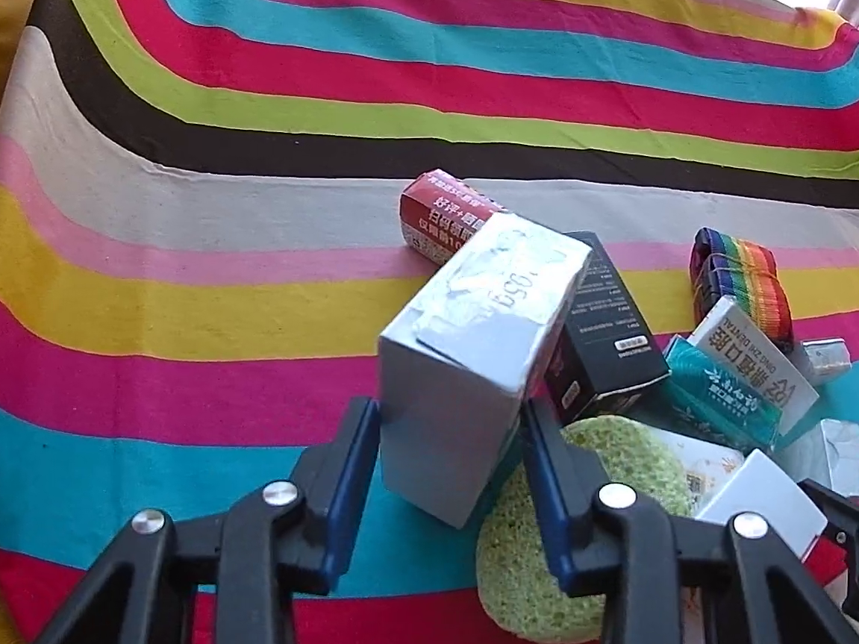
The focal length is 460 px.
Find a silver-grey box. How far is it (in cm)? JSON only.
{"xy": [482, 360], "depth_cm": 9.7}
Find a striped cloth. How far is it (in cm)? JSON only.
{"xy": [295, 136], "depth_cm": 29.1}
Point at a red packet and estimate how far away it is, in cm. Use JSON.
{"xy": [445, 211], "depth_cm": 21.2}
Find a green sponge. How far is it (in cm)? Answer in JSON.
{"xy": [515, 569], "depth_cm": 12.7}
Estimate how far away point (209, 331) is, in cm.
20.1
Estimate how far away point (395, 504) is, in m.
0.164
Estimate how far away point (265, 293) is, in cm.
21.8
